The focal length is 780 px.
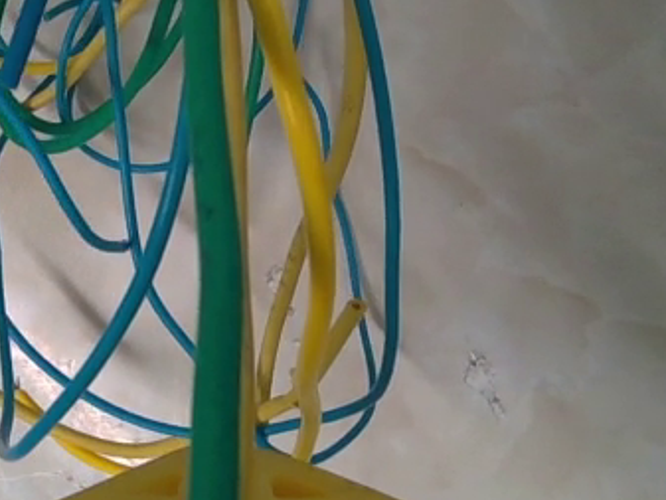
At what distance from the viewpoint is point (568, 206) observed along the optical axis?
0.614ft

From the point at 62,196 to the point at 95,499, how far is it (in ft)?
0.39

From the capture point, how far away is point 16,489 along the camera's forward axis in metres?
0.19

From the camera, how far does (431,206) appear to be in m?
0.19

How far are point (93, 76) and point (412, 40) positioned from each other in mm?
77

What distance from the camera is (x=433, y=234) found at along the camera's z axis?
0.615 feet

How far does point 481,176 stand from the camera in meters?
0.19

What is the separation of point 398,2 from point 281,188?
5.1 centimetres

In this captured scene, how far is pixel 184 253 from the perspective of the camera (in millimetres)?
188

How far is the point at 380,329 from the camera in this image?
0.623ft

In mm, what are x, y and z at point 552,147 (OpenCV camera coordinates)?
(50, -24, 186)

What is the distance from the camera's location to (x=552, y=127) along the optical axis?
7.28 inches

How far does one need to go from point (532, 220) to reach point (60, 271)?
11.4cm

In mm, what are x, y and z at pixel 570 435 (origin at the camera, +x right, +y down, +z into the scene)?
(54, 43, 193)
